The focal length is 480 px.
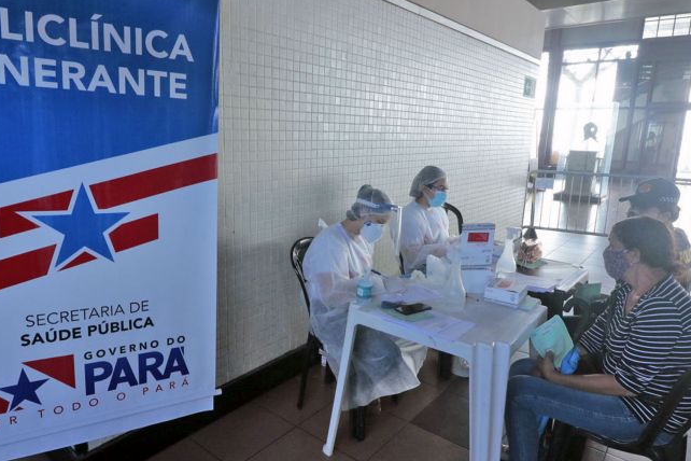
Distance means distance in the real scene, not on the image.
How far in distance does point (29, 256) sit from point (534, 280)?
7.33 ft

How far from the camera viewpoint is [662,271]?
1658 mm

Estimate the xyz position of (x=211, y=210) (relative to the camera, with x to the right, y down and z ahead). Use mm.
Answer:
(-535, -79, 1891)

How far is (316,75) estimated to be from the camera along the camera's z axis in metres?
2.74

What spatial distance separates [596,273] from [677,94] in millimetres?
8896

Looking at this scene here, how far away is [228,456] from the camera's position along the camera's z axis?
84.9 inches

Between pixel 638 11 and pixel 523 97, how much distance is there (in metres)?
1.67

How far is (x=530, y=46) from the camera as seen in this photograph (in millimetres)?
5707

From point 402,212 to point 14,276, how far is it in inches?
91.5

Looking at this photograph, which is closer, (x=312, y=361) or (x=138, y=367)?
(x=138, y=367)

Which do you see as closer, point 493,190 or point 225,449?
point 225,449

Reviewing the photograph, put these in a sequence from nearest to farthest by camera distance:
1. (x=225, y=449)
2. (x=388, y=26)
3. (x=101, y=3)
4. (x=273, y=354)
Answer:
1. (x=101, y=3)
2. (x=225, y=449)
3. (x=273, y=354)
4. (x=388, y=26)

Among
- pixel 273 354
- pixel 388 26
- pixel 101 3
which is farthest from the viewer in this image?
pixel 388 26

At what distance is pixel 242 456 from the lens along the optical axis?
216 centimetres

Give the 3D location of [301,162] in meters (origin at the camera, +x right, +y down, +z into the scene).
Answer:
(-0.25, -0.38, 2.73)

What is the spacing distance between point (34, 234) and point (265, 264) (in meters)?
1.26

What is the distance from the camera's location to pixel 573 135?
44.8 ft

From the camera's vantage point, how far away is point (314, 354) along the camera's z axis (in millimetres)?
2965

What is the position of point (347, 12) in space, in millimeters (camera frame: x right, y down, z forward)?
(3, -1277, 2889)

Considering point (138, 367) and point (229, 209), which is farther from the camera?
point (229, 209)

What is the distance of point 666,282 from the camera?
1649 mm

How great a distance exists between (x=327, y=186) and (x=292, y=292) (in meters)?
0.67

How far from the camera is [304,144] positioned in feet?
8.95
